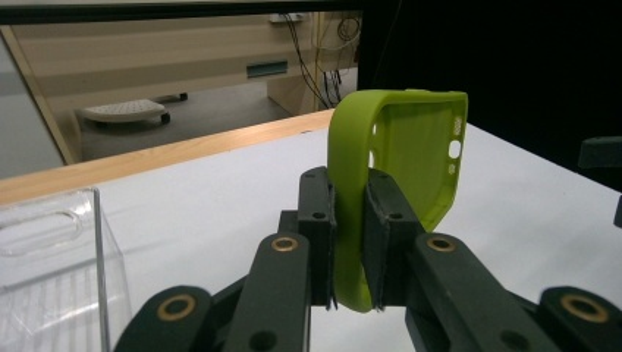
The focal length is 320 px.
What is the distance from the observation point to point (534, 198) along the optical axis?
383mm

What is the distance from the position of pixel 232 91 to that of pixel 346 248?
89.32 inches

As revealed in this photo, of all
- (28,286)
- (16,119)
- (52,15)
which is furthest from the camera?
(16,119)

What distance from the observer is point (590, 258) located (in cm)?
31.0

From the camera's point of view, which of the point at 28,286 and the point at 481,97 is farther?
the point at 481,97

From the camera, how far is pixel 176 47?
50.03 inches

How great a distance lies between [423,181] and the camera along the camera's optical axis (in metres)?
0.184

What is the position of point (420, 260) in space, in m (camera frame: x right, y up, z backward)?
(0.023, -0.018, -0.067)

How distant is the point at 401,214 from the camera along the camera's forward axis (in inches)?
3.03

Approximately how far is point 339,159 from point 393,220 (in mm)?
27

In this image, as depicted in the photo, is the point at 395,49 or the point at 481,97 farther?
the point at 395,49

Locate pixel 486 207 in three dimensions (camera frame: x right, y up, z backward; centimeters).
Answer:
(20.4, -3.8, -37.0)

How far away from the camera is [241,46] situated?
139.5cm

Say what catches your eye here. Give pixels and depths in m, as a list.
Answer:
- case [411, 154]: 0.162 m

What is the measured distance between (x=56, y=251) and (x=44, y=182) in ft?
0.612

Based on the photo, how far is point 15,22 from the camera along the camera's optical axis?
77.1 cm

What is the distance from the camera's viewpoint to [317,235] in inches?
3.02

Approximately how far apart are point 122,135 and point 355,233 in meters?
1.886
